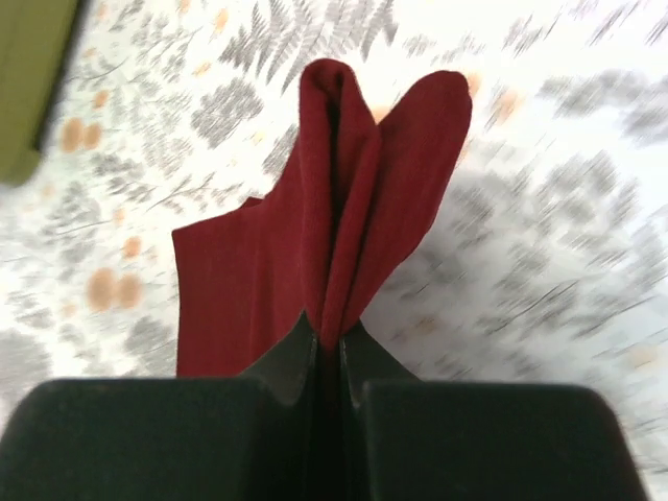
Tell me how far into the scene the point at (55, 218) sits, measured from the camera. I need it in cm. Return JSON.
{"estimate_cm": 42.9}

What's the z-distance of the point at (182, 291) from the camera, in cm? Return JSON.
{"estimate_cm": 31.1}

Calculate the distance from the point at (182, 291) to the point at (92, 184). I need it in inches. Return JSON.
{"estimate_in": 7.2}

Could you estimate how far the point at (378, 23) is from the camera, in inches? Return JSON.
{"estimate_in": 10.5}

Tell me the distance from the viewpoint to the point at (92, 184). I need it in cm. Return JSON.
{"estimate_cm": 40.4}

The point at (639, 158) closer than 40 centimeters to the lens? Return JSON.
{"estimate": true}

